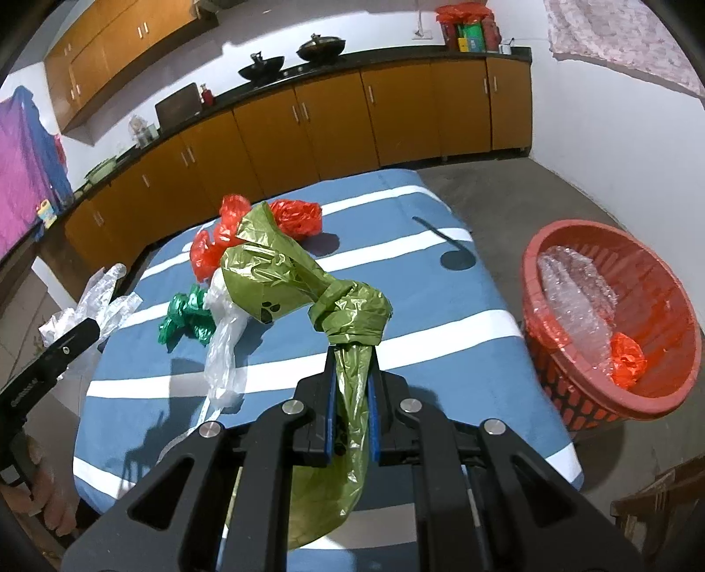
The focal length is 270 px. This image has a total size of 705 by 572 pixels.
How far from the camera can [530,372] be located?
0.166 meters

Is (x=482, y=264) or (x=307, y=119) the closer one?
(x=482, y=264)

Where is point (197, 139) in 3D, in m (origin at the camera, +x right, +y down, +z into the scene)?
(-0.947, -0.901, 1.286)

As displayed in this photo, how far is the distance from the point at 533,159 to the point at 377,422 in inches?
86.42

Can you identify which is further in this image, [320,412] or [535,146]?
[535,146]

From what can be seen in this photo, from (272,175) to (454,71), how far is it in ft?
4.284

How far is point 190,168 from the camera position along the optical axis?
4.612ft

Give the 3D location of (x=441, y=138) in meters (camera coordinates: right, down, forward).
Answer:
(0.562, -0.931, 1.467)

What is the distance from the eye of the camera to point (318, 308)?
11.5 cm

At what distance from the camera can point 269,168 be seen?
1.510 meters

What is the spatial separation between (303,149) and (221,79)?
1019mm

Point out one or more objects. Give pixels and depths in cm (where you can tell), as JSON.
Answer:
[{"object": "dark green bag", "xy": [187, 317], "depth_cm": 26.3}, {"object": "red basket", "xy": [569, 387], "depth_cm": 16.5}, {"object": "knotted olive-green bag", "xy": [282, 282], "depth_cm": 11.8}, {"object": "whitish clear bag", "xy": [225, 348]}]

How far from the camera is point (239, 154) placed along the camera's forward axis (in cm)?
141.4

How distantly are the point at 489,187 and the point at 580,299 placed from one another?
138.3cm

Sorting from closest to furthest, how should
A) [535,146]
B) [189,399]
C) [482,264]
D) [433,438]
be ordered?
1. [433,438]
2. [189,399]
3. [482,264]
4. [535,146]

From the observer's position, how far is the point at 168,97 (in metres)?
1.374

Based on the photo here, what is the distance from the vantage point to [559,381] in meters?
0.180

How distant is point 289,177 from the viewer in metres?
1.571
